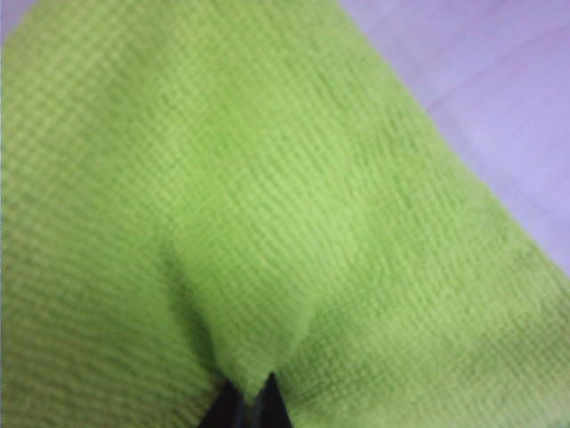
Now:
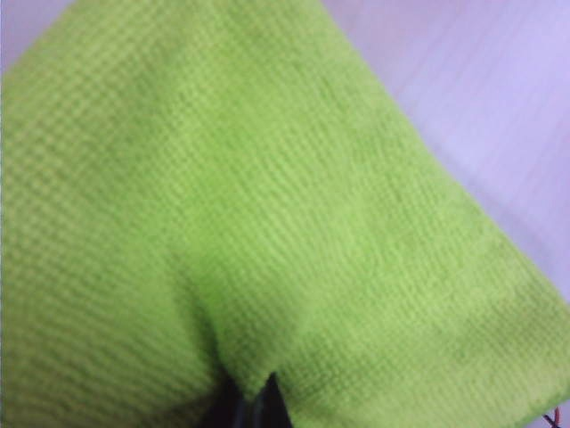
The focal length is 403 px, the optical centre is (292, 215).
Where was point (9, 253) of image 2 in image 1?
out of view
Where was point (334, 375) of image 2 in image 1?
moved
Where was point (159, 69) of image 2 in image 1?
moved
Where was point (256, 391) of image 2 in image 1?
moved
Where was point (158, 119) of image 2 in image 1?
moved
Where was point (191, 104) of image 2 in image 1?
moved
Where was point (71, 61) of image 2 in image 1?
moved
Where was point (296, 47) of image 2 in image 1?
moved
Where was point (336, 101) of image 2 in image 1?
moved
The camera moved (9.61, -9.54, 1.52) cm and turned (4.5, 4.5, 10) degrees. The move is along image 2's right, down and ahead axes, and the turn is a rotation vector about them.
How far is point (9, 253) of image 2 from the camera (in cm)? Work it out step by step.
Match in image 1: out of view, so can't triangulate
Depth ≈ 7.5 cm
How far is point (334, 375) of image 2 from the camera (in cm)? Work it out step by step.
Match in image 1: it moved, so can't triangulate
Depth ≈ 9.8 cm
